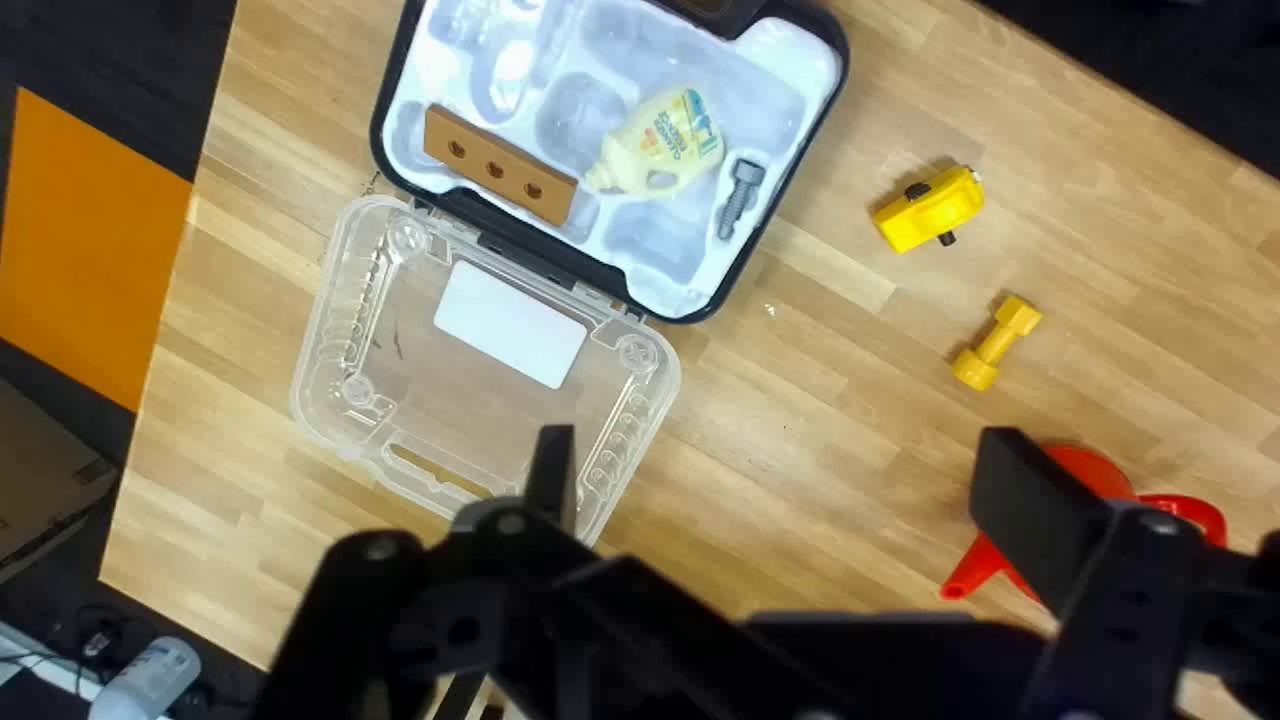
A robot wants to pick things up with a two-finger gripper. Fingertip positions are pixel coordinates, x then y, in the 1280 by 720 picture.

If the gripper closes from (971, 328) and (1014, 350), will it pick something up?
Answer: Yes

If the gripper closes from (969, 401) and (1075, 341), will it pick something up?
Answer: No

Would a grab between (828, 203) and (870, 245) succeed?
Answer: No

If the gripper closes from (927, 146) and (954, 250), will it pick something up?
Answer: Yes

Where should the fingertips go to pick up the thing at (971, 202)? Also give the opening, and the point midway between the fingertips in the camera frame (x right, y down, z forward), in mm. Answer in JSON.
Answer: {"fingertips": [[904, 173], [946, 237]], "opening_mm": 55, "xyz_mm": [197, -109, 505]}

